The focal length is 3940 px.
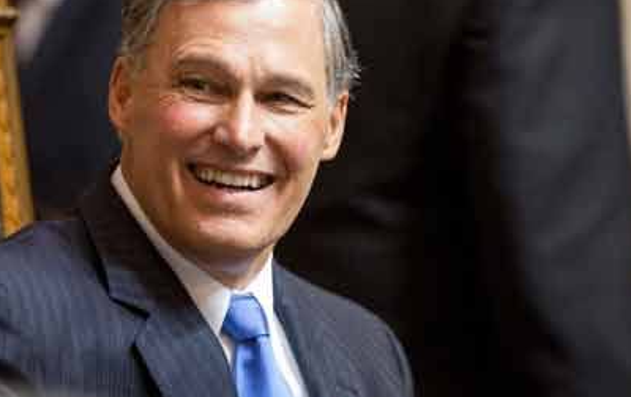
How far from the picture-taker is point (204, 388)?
3.70m

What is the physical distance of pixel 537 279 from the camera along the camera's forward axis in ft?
19.1

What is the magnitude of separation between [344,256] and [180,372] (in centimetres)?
216

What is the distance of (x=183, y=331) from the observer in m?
3.76

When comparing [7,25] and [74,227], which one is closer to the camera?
[74,227]

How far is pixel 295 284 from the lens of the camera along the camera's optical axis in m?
4.21

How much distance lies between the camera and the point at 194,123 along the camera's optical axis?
3.83 meters

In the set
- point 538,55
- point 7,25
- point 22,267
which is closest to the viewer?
point 22,267

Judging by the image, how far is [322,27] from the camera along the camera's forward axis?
12.9 feet

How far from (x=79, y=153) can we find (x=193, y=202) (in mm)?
2511

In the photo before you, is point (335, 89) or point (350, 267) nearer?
point (335, 89)

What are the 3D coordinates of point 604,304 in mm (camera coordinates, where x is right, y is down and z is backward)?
(440, 162, -5988)

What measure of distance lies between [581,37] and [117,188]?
2.01 m

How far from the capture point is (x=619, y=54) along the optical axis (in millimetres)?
6098

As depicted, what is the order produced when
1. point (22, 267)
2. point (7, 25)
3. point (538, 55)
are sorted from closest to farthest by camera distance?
point (22, 267)
point (7, 25)
point (538, 55)

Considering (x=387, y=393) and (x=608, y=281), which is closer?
(x=387, y=393)

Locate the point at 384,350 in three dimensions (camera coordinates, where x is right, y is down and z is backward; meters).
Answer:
(0.08, 0.17, -4.34)

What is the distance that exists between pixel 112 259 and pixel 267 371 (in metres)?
0.19

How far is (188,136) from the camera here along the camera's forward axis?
3838 millimetres

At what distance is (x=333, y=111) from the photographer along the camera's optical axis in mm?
4113

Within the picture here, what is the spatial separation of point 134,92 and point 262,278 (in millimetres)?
228

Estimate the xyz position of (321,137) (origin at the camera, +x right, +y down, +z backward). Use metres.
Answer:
(0.01, -0.06, -4.01)

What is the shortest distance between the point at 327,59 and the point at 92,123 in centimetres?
242
